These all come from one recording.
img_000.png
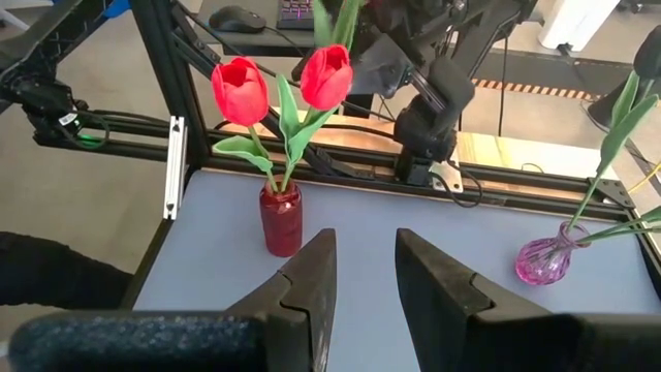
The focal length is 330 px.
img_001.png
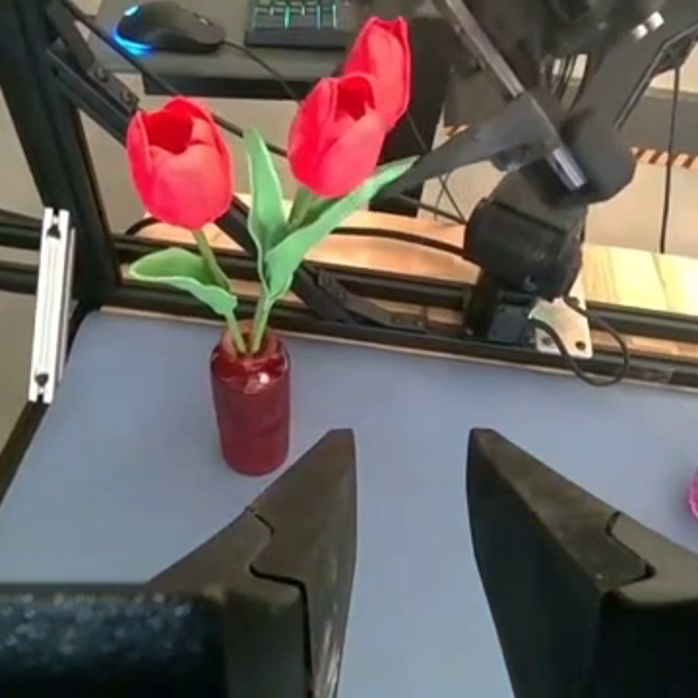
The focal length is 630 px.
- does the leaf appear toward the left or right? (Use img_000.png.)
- right
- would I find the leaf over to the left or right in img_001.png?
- left
